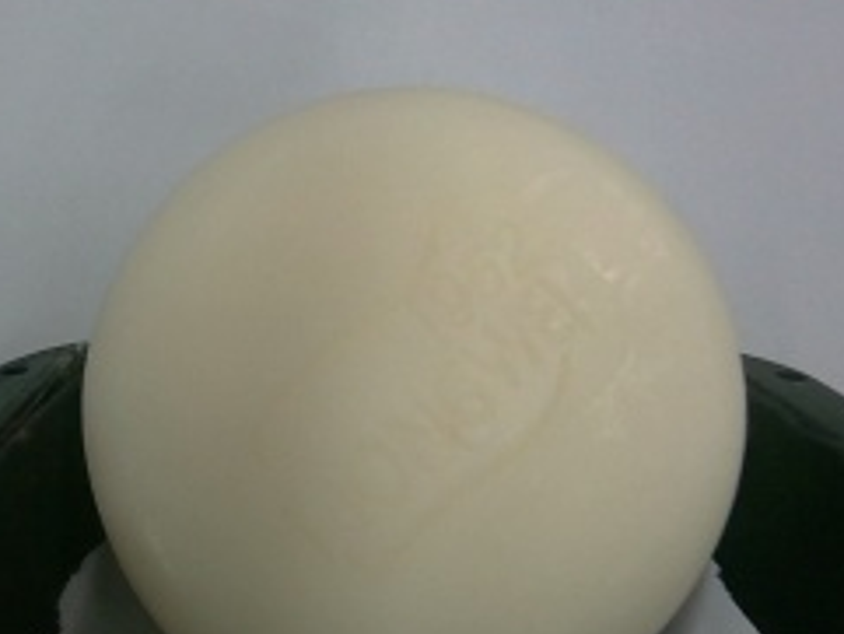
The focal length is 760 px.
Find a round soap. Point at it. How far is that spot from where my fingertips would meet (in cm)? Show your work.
Where the fingertips would meet: pixel (383, 418), depth ≈ 11.4 cm
Round soap: pixel (414, 366), depth ≈ 7.0 cm
Ahead = object depth − fingertip depth = 7.0 − 11.4 = -4.4 cm
Right of the fingertips ≈ -0.1 cm
Down from the fingertips ≈ -0.8 cm
Distance = √(ahead² + right² + down²) = √((-4.4)² + (-0.1)² + (-0.8)²) = 4.5 cm
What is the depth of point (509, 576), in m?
0.067
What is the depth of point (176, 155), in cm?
11.8
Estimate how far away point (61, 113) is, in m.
0.119
